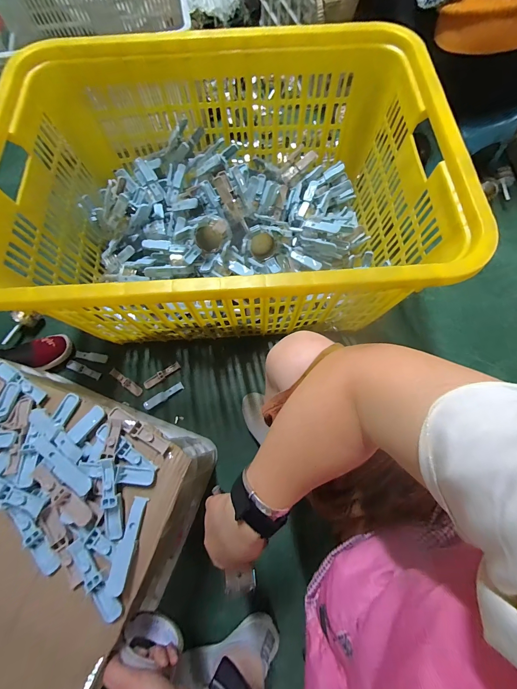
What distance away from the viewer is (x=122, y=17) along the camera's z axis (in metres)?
0.959

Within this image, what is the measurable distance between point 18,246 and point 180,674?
0.825 meters

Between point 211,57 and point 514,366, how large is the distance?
102.6cm

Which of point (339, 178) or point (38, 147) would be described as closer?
point (38, 147)

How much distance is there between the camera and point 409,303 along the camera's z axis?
0.825m

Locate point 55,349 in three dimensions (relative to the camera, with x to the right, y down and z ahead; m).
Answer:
(-0.516, 0.009, 0.762)

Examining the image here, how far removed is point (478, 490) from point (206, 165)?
2.480ft

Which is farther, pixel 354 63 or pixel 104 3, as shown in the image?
pixel 104 3

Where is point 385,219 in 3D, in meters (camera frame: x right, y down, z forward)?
(0.312, -0.311, 0.713)

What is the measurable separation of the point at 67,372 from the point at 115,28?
1211mm

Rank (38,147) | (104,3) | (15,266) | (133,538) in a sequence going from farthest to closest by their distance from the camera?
(104,3)
(38,147)
(15,266)
(133,538)

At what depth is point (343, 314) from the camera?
757mm

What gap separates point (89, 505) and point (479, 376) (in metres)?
0.459

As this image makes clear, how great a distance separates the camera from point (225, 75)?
63.7 cm

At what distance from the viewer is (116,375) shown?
778 millimetres

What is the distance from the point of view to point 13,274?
515 mm

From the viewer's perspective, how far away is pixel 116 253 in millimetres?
722

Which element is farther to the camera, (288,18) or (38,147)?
(288,18)

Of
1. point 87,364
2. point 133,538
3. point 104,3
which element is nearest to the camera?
point 133,538

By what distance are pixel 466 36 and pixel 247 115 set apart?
0.517 metres

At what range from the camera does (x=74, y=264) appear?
0.685m

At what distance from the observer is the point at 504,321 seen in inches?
31.63

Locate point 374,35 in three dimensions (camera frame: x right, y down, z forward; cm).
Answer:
(23.5, -62.6, 56.3)
